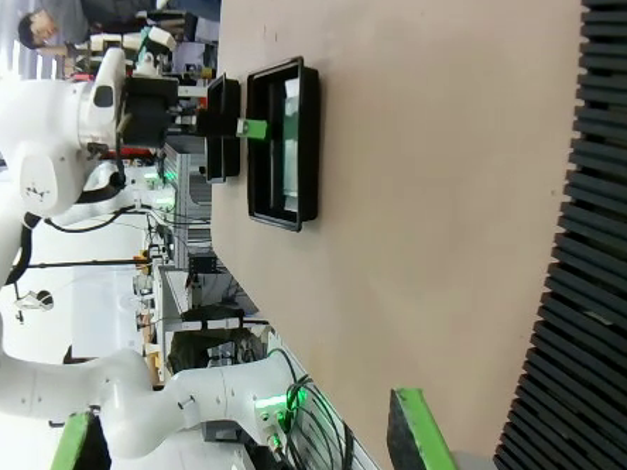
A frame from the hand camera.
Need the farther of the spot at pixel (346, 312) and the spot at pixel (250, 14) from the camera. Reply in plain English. It's the spot at pixel (250, 14).
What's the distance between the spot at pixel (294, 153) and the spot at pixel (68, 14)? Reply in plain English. 2244 mm or so.
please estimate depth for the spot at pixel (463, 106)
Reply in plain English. That's 335 mm.
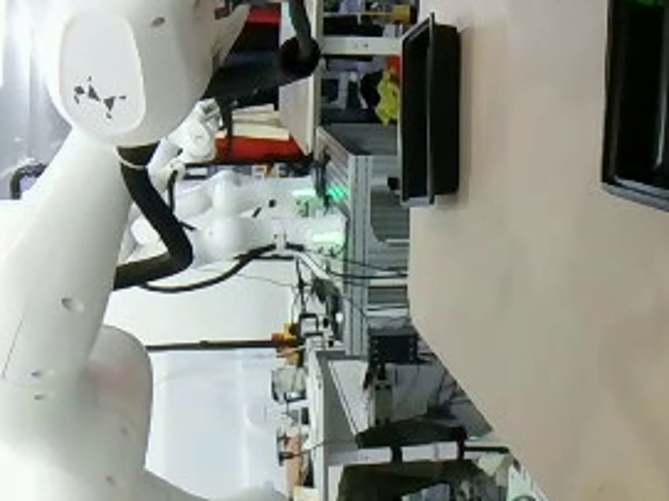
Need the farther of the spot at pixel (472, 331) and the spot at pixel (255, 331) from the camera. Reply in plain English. It's the spot at pixel (255, 331).
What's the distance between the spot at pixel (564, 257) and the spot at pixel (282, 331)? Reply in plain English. 2526 mm or so.
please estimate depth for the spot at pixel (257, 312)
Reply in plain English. That's 3211 mm.
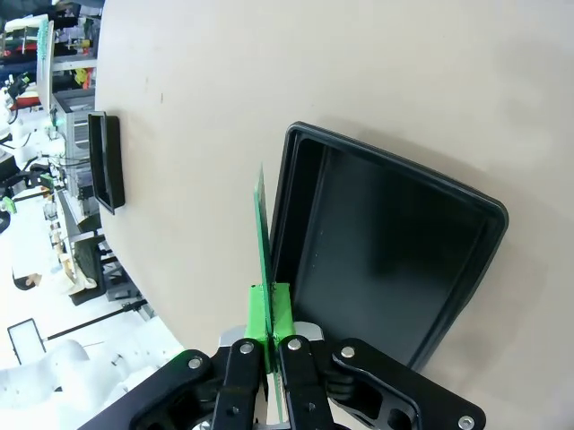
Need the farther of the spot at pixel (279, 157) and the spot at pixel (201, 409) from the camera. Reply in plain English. It's the spot at pixel (279, 157).
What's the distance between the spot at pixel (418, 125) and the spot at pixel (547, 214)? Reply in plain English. 87 mm or so.
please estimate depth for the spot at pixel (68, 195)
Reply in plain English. That's 2236 mm.
